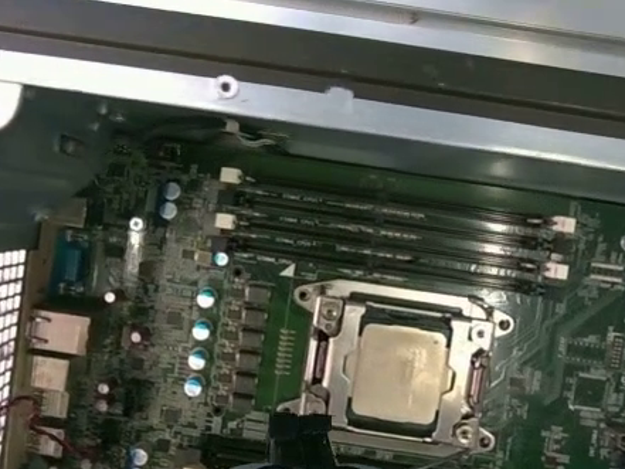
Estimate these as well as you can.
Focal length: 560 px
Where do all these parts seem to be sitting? They are on a green circuit board inside an open metal case.
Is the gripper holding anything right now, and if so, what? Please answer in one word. Nothing
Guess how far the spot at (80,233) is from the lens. About 25.4 cm
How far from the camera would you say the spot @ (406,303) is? About 26.5 cm
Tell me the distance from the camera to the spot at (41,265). About 23.2 cm
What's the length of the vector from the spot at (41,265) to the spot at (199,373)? About 8.7 cm
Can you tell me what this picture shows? It shows the inside of a computer, with a green motherboard carrying a processor in a metal socket frame, a row of long memory slots and various small electronic parts.
